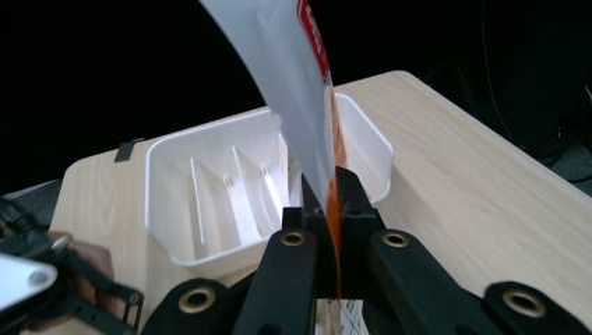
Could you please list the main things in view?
A packet, a divided container, a table and gripper parts
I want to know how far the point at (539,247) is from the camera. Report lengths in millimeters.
about 303 mm
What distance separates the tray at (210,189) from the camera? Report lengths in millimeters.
about 385 mm
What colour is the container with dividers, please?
The container is white.
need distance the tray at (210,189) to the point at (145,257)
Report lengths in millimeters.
about 105 mm
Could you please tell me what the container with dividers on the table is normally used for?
It is normally used for holding and sorting small items.
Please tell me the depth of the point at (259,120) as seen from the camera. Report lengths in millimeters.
about 358 mm
